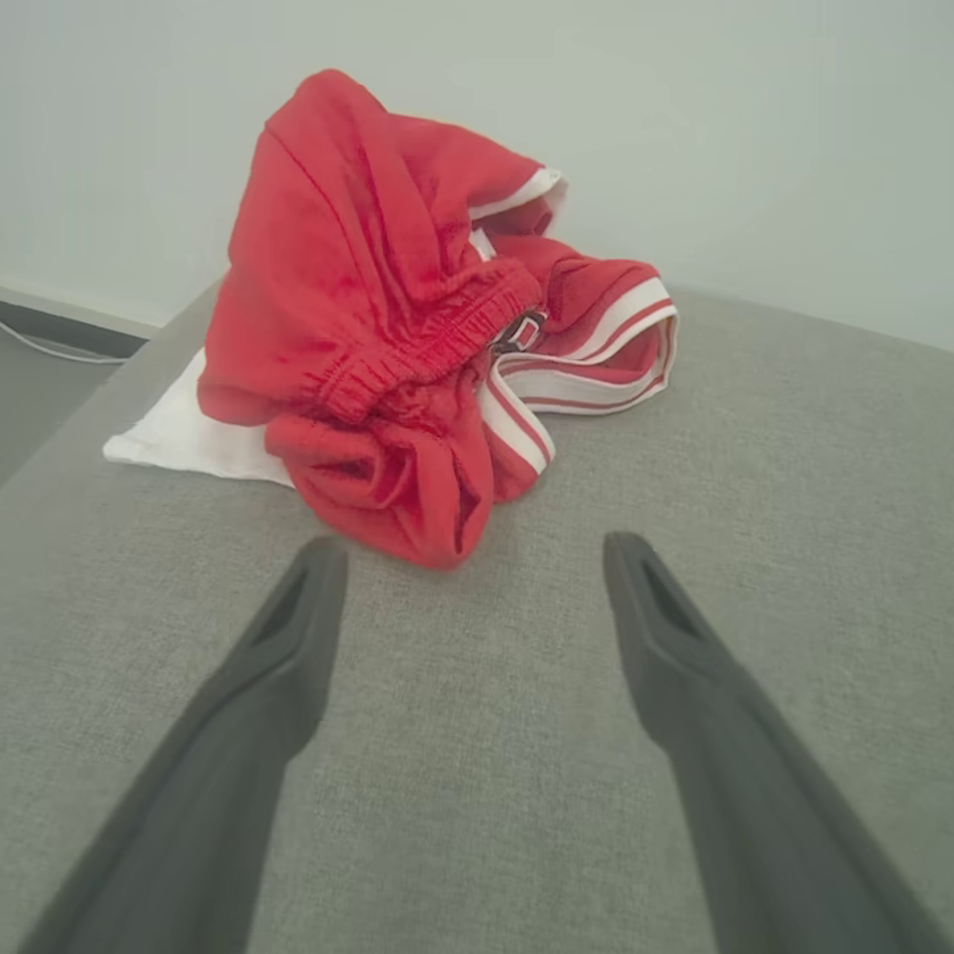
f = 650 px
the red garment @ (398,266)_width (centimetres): 15.4
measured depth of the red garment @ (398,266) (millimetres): 252
